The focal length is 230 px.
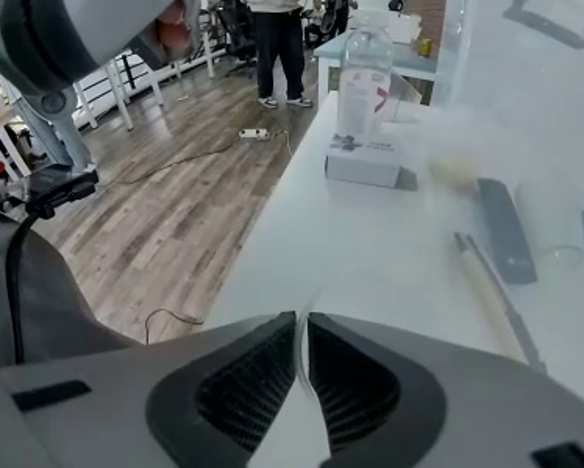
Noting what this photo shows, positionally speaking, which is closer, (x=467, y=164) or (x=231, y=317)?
(x=231, y=317)

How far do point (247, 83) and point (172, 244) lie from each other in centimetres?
254.2

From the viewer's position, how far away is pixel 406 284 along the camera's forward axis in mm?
203

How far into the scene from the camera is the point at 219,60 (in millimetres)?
3687

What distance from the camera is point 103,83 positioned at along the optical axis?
7.934 ft

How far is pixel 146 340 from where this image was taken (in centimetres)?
87.9

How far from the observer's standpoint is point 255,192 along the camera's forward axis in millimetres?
1391

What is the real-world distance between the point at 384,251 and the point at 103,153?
2538mm

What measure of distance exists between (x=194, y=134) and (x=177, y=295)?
148.6 centimetres

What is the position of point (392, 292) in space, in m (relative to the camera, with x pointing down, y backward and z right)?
(0.053, -0.199, 0.088)

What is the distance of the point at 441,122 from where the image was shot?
39.8cm

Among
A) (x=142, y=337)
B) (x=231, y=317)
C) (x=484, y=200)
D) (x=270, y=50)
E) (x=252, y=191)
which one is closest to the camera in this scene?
(x=231, y=317)

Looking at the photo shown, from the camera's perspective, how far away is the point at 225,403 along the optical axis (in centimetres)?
6.6

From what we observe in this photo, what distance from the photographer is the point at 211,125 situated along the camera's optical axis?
1988mm

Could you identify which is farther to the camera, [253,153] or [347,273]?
[253,153]

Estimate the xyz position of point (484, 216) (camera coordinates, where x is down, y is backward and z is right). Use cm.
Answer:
(-1.6, -24.1, 23.5)

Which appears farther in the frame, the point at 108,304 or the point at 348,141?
the point at 108,304

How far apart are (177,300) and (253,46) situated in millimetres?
3373

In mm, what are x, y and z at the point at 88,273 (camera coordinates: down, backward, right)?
(240, -1071, -1090)

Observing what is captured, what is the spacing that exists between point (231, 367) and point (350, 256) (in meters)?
0.175

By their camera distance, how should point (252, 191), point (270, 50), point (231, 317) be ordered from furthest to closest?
point (270, 50)
point (252, 191)
point (231, 317)

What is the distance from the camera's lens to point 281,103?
2228 millimetres

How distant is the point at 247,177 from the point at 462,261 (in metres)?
1.416
